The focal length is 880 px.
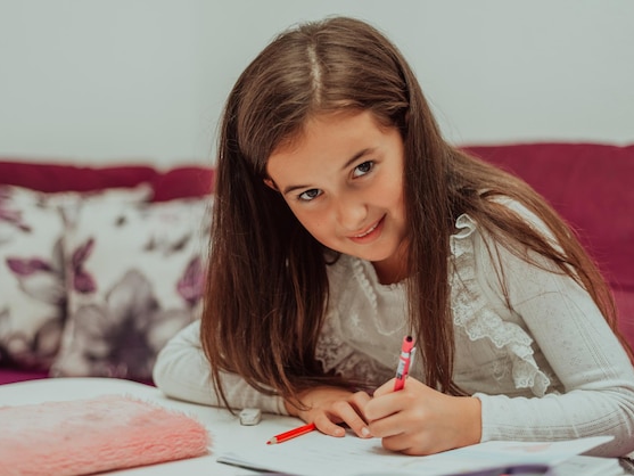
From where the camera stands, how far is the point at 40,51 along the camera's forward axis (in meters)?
2.26

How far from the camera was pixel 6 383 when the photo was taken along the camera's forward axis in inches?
66.9

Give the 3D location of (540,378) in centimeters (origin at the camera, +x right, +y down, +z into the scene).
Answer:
(28, 17, 108)

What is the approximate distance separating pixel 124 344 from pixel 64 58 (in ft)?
3.00

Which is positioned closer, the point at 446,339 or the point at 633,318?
the point at 446,339

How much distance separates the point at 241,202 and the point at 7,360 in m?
0.86

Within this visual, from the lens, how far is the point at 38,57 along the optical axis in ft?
7.41

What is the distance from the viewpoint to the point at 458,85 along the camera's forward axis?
6.16 ft

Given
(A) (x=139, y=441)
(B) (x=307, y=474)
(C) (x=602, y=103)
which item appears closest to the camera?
(B) (x=307, y=474)

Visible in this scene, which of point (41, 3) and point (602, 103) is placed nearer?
point (602, 103)

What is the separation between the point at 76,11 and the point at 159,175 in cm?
55

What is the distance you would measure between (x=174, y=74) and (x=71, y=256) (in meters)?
0.78

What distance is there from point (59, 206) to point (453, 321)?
1.10 meters

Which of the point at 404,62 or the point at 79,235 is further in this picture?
the point at 79,235

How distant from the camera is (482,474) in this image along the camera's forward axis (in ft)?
2.55

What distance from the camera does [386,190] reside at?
106 cm

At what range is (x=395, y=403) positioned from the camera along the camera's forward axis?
36.9 inches

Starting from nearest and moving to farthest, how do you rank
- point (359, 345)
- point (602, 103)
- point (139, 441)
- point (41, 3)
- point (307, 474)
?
point (307, 474), point (139, 441), point (359, 345), point (602, 103), point (41, 3)

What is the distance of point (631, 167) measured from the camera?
1.48 metres

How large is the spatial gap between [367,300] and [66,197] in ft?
3.14

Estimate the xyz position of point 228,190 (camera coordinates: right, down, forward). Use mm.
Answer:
(-123, -65, 1215)

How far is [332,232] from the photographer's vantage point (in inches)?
43.1

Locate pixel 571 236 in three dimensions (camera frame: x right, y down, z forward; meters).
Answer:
(0.34, 0.00, 1.16)
